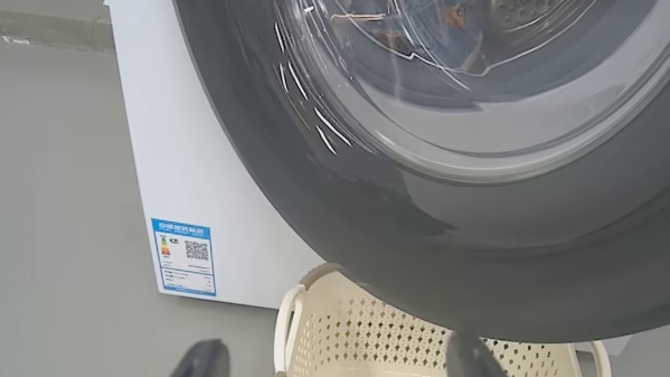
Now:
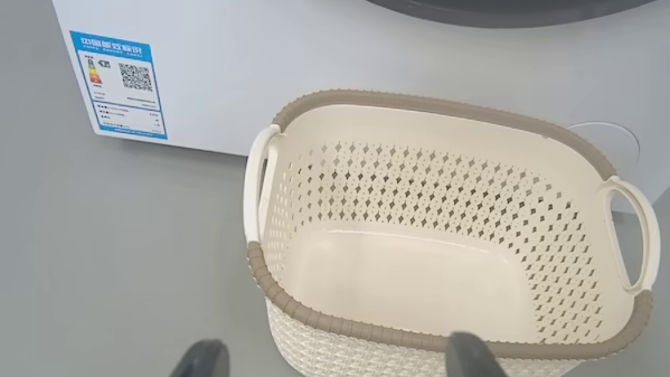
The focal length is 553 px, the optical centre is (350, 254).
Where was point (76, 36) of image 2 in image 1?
[155, 221]
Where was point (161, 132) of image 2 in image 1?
[212, 291]
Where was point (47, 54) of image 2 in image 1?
[124, 231]
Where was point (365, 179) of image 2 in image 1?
[374, 326]
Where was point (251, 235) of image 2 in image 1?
[278, 367]
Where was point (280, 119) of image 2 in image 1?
[305, 280]
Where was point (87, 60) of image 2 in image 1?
[161, 238]
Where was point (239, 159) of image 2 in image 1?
[272, 311]
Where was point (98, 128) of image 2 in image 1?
[162, 287]
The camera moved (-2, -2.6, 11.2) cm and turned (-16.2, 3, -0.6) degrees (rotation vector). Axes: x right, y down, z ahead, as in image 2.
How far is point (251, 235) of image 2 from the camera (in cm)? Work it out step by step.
Same point in image 1: (278, 367)
Lens distortion: small
With the camera's turn undone = (278, 367) rotated by (16.2, -3, 0.6) degrees = (249, 208)
Shift in y = 208 - 235 = -27 px
Pixels from centre = 208 - 254 = -46 px
Depth = (focal length * move down - pixels from centre * move ahead) / shift = (553 * (-2.6) - (-46) * 11.2) / (-27) = (-1437.8 - (-515.2)) / (-27) = -922.6 / (-27) = 34.2 cm
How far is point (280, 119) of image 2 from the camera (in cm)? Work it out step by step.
Same point in image 1: (305, 280)
Lens distortion: small
With the camera's turn undone = (305, 280) rotated by (16.2, -3, 0.6) degrees = (274, 120)
Shift in x = 274 - 280 = -6 px, too small to triangulate
Depth by eye ≈ 40.9 cm
